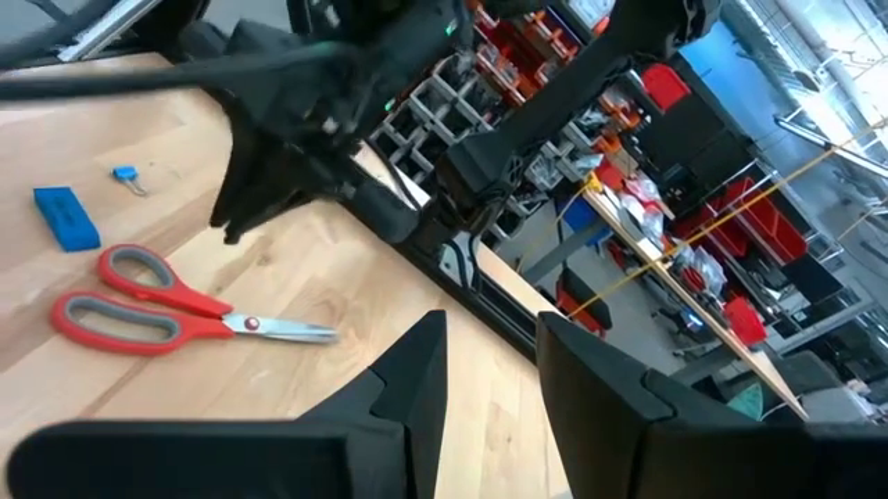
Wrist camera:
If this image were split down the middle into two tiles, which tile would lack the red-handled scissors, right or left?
Right.

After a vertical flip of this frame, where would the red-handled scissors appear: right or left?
Left.

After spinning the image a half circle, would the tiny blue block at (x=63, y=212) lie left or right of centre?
Right.

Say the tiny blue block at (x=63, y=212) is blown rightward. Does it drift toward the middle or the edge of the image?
The middle.

